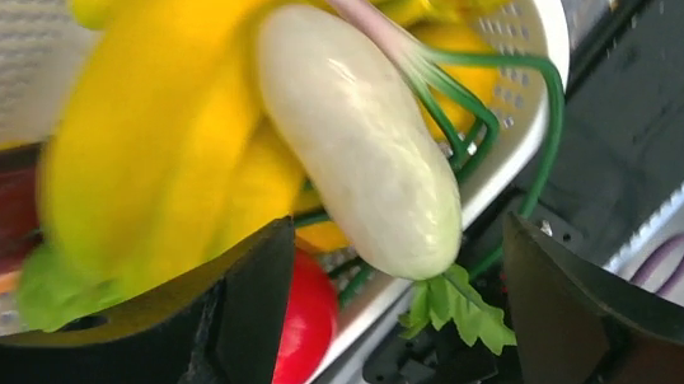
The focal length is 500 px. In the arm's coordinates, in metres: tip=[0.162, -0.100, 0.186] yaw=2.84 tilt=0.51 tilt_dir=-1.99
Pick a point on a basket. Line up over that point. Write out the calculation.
Basket: at (544, 22)
Where the gripper would land: (390, 166)
Offset right in the picture ~ 0.071 m
Offset up in the picture ~ 0.048 m
Picture right, in the arm's axes = (cos(yaw), sin(yaw)) = (cos(2.84), sin(2.84)) = (-0.955, 0.297)
Picture up, in the arm's axes = (-sin(yaw), cos(yaw)) = (-0.297, -0.955)
Move = offset right * picture right + offset up * picture up = 0.071 * (-0.955, 0.297) + 0.048 * (-0.297, -0.955) = (-0.082, -0.025) m
Target = tip + move = (0.162, -0.100) + (-0.082, -0.025) = (0.080, -0.125) m
Length of the move = sqrt((-0.082)**2 + (-0.025)**2) = 0.086 m
Lined up before moving (within 0.02 m)? 0.086 >= 0.02, so no
